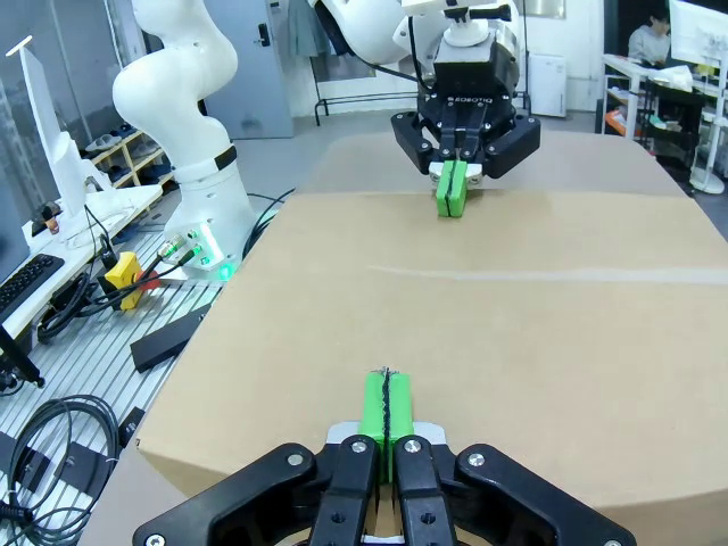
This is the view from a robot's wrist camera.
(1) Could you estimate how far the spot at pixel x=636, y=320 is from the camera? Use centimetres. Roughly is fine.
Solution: approximately 17 cm
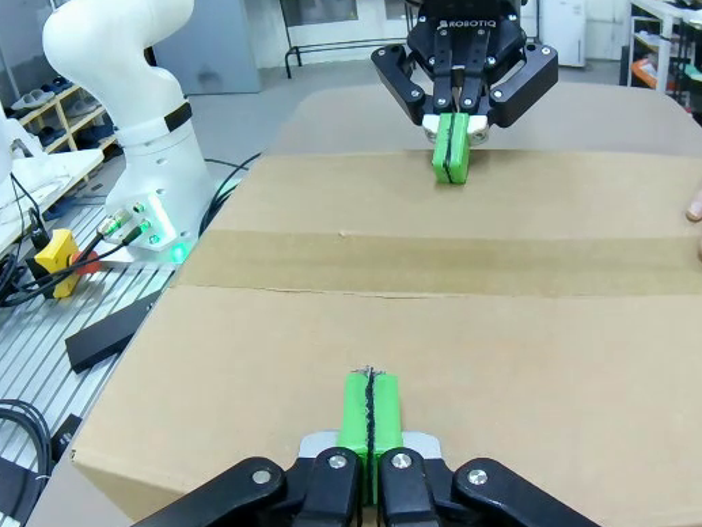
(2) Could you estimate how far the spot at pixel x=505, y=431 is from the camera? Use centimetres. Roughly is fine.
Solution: approximately 14 cm
